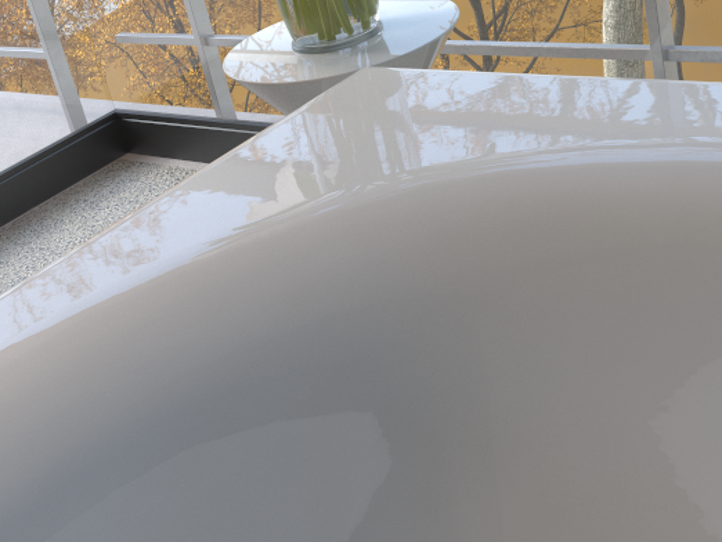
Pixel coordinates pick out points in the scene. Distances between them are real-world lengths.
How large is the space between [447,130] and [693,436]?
1.13ft

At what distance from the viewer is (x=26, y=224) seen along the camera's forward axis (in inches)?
99.1

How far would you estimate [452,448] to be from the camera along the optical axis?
3.29 feet

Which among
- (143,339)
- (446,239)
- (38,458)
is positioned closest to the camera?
(38,458)

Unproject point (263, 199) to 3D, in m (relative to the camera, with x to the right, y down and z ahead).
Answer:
(-0.09, -0.06, 1.07)

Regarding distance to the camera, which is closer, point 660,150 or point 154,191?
point 660,150

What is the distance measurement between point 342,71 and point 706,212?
0.59m

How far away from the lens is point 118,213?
246cm

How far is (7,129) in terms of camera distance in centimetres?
737

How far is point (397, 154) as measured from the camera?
1097 mm

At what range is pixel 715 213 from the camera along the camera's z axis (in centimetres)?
93

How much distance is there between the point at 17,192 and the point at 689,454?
6.21 feet

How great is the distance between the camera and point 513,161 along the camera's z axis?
103 cm

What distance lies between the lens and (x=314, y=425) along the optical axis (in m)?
0.97

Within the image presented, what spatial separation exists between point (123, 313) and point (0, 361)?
101 millimetres

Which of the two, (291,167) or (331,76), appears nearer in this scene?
(291,167)

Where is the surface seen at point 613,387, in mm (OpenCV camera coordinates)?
(195, 90, 977)

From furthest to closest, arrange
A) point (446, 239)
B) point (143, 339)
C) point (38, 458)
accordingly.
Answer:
point (446, 239)
point (143, 339)
point (38, 458)

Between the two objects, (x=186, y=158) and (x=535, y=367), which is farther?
(x=186, y=158)

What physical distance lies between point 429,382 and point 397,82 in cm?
39

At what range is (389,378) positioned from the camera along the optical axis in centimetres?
99

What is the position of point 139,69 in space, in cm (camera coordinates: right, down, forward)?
(-968, -877, 5262)

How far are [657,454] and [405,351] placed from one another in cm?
21
